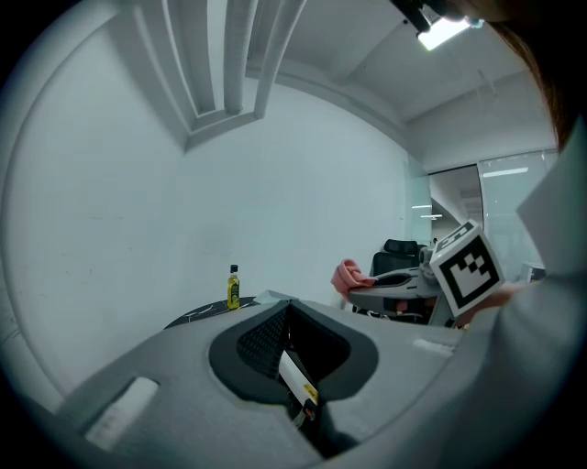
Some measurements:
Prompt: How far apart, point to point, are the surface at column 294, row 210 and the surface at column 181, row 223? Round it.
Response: Around 82 centimetres

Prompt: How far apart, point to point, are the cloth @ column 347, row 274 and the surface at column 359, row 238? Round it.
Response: Around 124 centimetres

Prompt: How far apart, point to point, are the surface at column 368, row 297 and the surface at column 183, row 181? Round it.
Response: Around 114 centimetres

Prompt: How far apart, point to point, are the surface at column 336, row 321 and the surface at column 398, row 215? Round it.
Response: Around 202 centimetres

